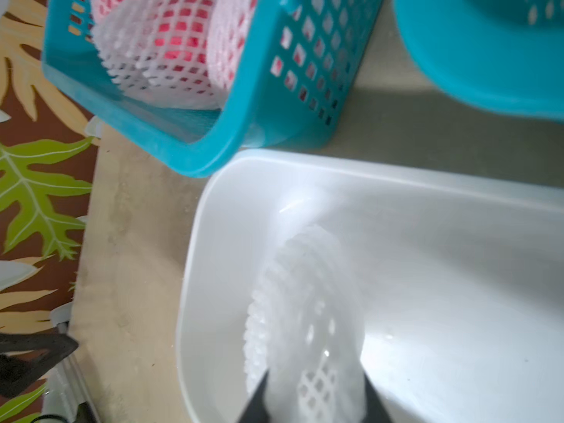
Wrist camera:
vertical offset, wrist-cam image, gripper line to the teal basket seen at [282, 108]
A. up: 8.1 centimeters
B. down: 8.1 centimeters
A. up: 8.1 centimeters
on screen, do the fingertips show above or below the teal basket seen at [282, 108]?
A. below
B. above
A. below
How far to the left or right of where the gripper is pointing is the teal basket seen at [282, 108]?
Left: 1.5 centimeters
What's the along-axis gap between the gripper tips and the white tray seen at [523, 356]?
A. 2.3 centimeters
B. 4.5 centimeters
A. 2.3 centimeters
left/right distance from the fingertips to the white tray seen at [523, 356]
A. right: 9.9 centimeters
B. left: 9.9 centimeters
A. right: 9.9 centimeters
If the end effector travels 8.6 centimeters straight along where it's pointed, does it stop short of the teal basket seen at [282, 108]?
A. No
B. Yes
A. No
